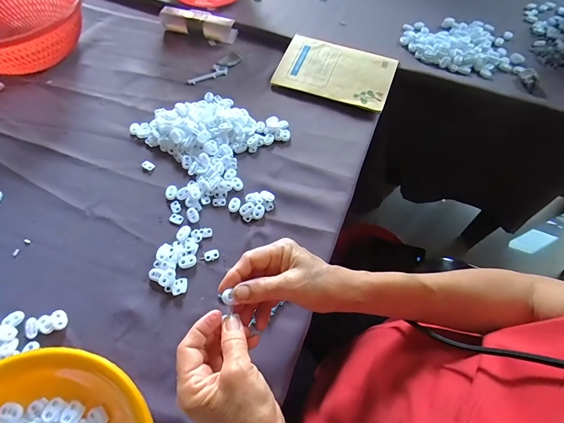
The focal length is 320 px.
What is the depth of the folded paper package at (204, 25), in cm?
64.6
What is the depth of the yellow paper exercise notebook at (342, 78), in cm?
58.5
